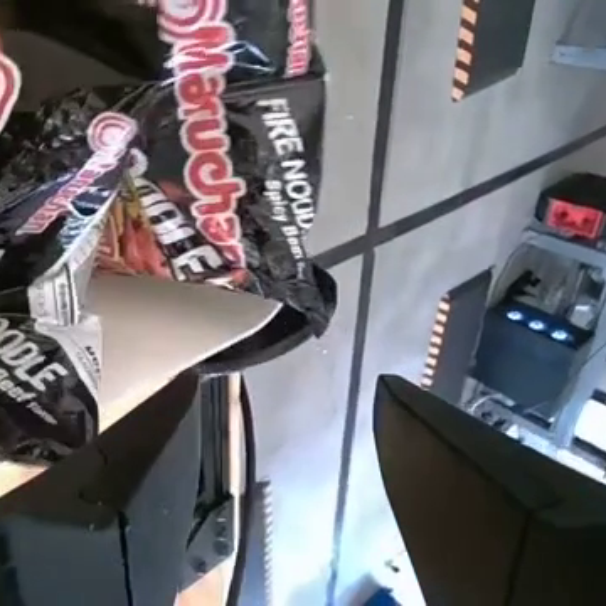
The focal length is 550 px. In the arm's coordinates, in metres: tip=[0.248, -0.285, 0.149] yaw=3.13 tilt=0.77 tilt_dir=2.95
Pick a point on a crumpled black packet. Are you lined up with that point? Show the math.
Crumpled black packet: at (100, 221)
Spot straight below the gripper: (95, 281)
Offset right in the image ≈ 0.001 m
Offset up in the image ≈ 0.019 m
Image right, in the arm's axes = (cos(yaw), sin(yaw)) = (cos(3.13), sin(3.13)) = (-1.000, 0.012)
Image up, in the arm's axes = (-sin(yaw), cos(yaw)) = (-0.012, -1.000)
Move = offset right × image right + offset up × image up = 0.001 × (-1.000, 0.012) + 0.019 × (-0.012, -1.000) = (-0.001, -0.019) m
Goal = tip + move = (0.248, -0.285) + (-0.001, -0.019) = (0.247, -0.304) m
Length of the move = √((-0.001)² + (-0.019)²) = 0.019 m
Lined up (within 0.02 m)? 0.019 < 0.02, so yes
